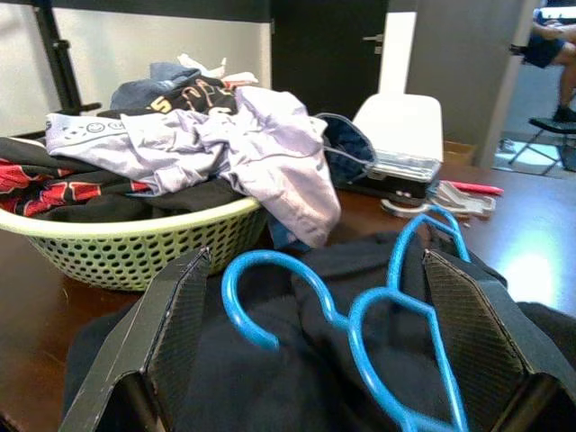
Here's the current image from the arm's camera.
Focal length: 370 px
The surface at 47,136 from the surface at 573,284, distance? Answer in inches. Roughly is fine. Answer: About 19 inches.
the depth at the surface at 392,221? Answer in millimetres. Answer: About 456 millimetres.
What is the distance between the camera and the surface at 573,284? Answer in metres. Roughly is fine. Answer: About 0.33 metres.
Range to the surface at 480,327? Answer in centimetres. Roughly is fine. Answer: About 8 centimetres.
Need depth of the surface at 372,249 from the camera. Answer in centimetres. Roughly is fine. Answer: About 30 centimetres.
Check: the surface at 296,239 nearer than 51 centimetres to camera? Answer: Yes.
